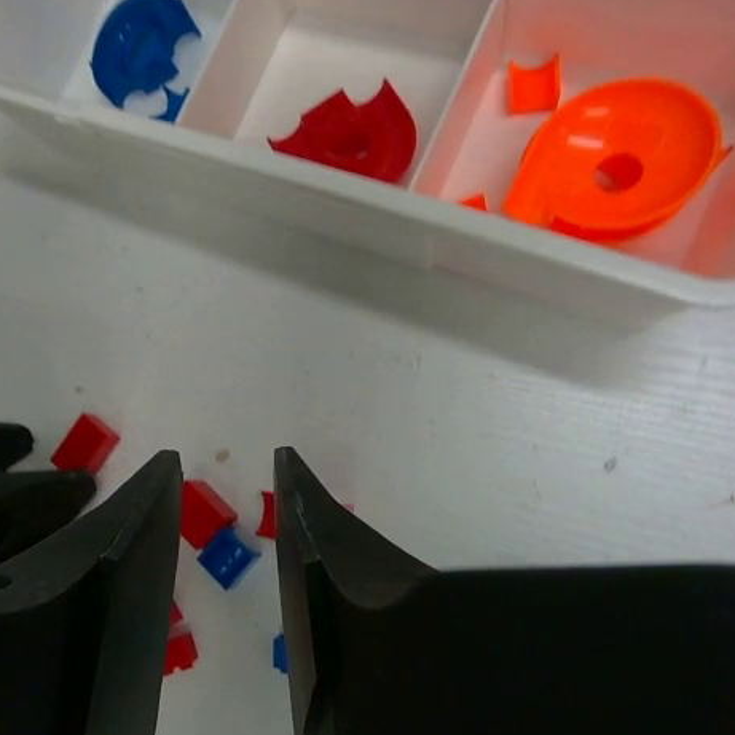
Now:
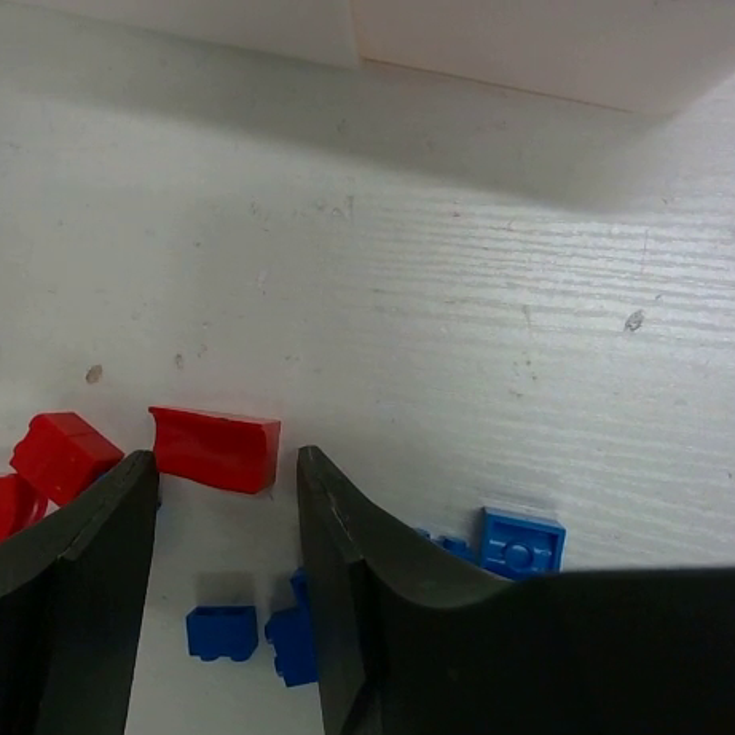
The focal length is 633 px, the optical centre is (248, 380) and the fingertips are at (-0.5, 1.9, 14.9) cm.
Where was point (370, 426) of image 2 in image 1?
[418, 516]
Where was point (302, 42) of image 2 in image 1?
[393, 252]
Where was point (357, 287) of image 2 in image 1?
[418, 418]
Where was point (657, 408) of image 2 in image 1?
[624, 526]
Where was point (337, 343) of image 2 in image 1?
[400, 455]
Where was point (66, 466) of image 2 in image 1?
[202, 520]
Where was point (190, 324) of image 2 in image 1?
[295, 428]
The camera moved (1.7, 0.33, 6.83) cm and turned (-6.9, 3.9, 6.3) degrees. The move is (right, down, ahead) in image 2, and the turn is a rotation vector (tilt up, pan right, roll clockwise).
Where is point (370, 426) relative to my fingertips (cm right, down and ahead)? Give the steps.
Match in image 1: (418, 516)
Lens distortion: small, but there's too little parallax to triangulate reliably
Estimated depth ≈ 14.9 cm
Right of the camera = (x - centre x) × depth / focal length = (370 - 248) × 14.9 / 633 = 2.9 cm
Down from the camera = (y - centre y) × depth / focal length = (426 - 380) × 14.9 / 633 = 1.1 cm
From the fingertips = (right, down, depth) - fingertips = (2.9, 1.1, 14.9) - (-0.5, 1.9, 14.9) = (3.4, -0.8, 0.0) cm
Is that point where the fingertips would close? maybe
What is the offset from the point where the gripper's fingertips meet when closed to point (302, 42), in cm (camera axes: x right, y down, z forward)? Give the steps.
Match in image 1: (393, 252)
Lens distortion: small
With the camera's turn undone = (393, 252) rotated by (6.9, -3.9, -6.3) degrees = (333, 159)
Parallax in y = 159 - 42 = 117 px
Pixels from centre = 159 - 380 = -221 px
Depth = (focal length × move down - pixels from centre × move ahead) / parallax = (633 × 0.33 - (-221) × 6.83) / 117 = (208.89 - (-1509.43)) / 117 = 1718.32 / 117 = 14.7 cm
Right of the camera ≈ 1.3 cm
Down from the camera ≈ -8.0 cm
From the fingertips = (right, down, depth) - fingertips = (1.3, -8.0, 14.7) - (-0.5, 1.9, 14.9) = (1.8, -9.9, -0.2) cm
Is that point where the fingertips would close? no
